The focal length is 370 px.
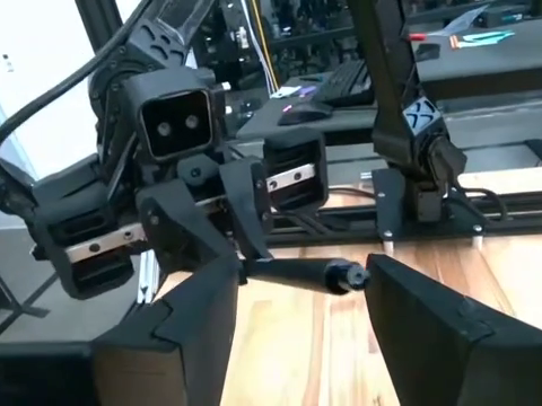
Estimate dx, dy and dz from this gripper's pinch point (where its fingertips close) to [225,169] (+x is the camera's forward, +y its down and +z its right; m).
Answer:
(0.109, -0.039, -0.038)

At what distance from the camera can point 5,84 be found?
2.227 metres

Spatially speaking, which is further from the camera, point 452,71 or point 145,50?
point 452,71

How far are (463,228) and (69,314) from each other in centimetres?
205.8

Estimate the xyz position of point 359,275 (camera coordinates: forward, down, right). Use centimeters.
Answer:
(10.6, 2.1, 2.6)

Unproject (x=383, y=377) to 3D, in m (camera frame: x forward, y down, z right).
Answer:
(0.326, 0.156, 0.100)

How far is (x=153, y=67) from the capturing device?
250 millimetres

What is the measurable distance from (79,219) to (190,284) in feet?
0.555

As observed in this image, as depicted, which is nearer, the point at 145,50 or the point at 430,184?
the point at 145,50

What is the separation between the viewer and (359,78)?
0.953m

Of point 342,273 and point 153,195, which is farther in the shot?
point 153,195

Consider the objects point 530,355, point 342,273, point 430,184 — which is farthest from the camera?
point 430,184

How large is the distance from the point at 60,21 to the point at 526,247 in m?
2.677

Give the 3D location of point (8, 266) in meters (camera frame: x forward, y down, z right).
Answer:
(2.496, 0.438, -1.805)

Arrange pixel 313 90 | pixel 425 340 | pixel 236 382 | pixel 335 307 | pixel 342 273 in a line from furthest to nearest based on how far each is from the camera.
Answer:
1. pixel 313 90
2. pixel 335 307
3. pixel 236 382
4. pixel 342 273
5. pixel 425 340

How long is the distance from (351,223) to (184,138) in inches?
13.76

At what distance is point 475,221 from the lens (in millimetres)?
460

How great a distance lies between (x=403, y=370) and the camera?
81 millimetres

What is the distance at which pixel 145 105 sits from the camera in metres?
0.198

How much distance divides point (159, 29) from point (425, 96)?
0.302 meters

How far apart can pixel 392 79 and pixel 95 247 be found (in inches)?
13.07

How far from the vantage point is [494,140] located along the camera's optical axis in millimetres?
2598

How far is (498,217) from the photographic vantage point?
1.567 ft

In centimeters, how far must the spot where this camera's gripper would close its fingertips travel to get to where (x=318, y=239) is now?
41.3

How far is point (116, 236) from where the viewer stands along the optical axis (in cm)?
22.0

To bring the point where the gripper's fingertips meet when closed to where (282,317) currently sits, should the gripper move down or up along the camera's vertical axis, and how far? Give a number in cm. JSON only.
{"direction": "down", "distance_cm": 11.0}

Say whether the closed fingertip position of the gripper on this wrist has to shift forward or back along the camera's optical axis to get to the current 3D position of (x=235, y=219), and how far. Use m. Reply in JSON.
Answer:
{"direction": "forward", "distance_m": 0.092}
